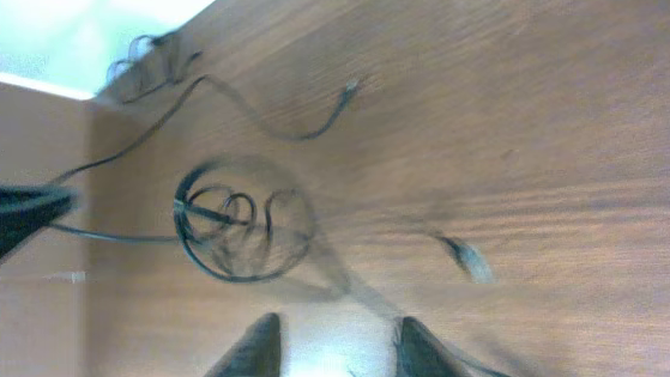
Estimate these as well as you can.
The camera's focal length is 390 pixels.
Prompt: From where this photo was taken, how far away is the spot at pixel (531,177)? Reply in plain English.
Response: The spot at pixel (531,177) lies at roughly 30.6 cm from the camera.

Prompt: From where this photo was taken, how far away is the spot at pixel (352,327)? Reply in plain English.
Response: The spot at pixel (352,327) lies at roughly 40.3 cm from the camera.

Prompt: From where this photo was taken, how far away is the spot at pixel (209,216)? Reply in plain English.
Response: The spot at pixel (209,216) lies at roughly 58.5 cm from the camera.

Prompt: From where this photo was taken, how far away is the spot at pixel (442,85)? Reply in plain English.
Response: The spot at pixel (442,85) lies at roughly 36.2 cm from the camera.

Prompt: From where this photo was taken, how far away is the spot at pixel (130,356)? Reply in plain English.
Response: The spot at pixel (130,356) lies at roughly 70.7 cm from the camera.

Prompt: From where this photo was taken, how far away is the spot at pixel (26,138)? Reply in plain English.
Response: The spot at pixel (26,138) lies at roughly 83.4 cm from the camera.

